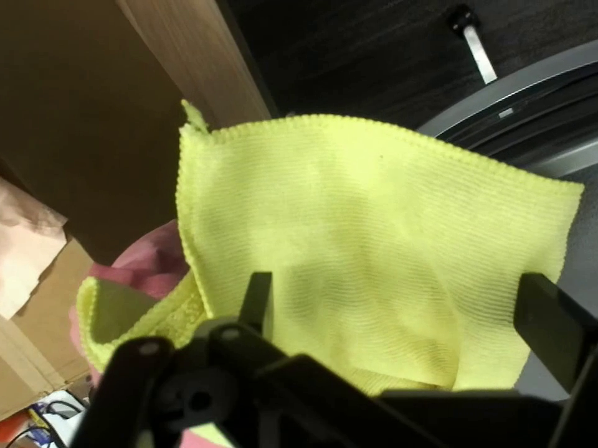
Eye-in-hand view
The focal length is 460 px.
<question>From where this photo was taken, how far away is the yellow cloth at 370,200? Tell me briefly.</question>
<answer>The distance from the camera to the yellow cloth at 370,200 is 16.9 centimetres.</answer>
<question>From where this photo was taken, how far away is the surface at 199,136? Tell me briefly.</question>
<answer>The distance from the camera to the surface at 199,136 is 15.3 centimetres.</answer>
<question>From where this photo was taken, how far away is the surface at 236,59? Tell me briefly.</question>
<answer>The distance from the camera to the surface at 236,59 is 53.8 centimetres.</answer>
